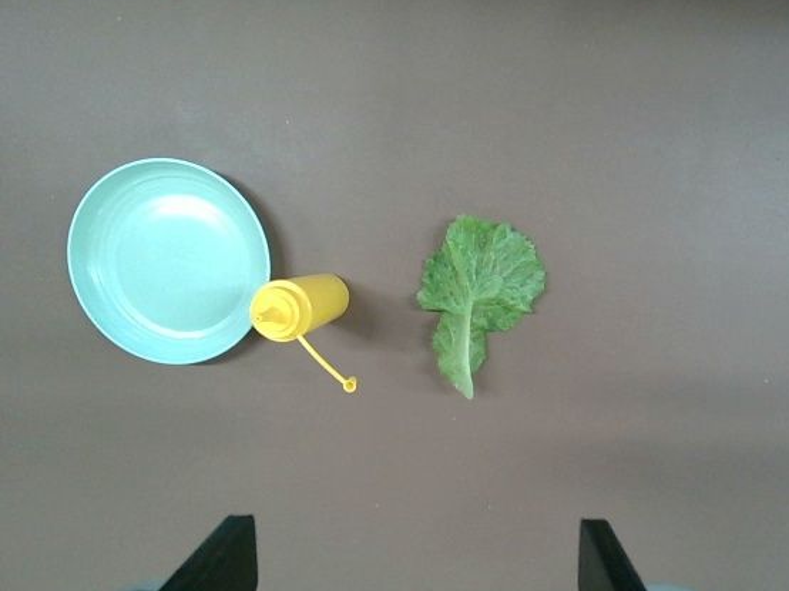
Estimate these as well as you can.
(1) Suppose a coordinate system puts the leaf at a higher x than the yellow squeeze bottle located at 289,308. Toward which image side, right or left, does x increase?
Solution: Right.
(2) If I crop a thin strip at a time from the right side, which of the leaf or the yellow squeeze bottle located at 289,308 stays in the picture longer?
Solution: The yellow squeeze bottle.
